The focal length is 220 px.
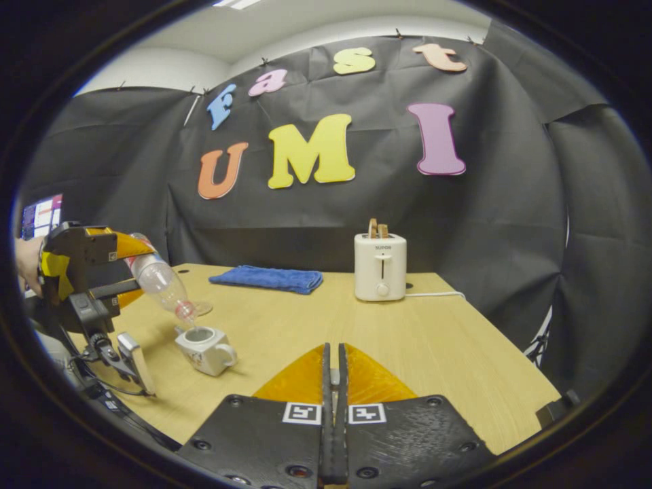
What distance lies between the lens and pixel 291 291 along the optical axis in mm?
588

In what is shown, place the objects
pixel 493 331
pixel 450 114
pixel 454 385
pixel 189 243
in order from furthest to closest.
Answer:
pixel 189 243 → pixel 450 114 → pixel 493 331 → pixel 454 385

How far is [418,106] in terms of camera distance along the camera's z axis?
0.515 metres

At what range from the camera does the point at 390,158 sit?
2.028 feet

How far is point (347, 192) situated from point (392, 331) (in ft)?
1.729

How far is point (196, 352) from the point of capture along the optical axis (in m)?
0.191

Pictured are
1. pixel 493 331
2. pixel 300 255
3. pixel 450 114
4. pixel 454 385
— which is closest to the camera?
pixel 454 385

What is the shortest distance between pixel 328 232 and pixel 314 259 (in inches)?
4.99

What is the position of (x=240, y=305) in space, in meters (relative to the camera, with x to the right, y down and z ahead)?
(-0.208, 0.166, 0.474)

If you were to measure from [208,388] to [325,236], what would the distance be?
0.635 meters

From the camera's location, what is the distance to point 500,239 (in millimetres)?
499

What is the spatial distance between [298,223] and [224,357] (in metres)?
0.618

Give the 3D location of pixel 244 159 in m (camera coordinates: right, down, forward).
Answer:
(-0.376, -0.436, 0.864)

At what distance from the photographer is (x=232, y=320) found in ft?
1.284

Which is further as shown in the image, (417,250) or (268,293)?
(417,250)

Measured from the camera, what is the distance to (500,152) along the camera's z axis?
44.7 centimetres

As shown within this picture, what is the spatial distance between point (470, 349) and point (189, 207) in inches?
48.73

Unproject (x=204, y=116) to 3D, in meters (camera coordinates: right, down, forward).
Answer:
(-0.768, -0.902, 0.946)

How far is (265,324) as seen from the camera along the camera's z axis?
1.247 ft

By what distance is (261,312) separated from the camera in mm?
443

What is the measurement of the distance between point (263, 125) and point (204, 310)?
883 millimetres

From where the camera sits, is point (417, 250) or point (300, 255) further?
point (300, 255)

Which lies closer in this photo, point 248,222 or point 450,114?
point 450,114
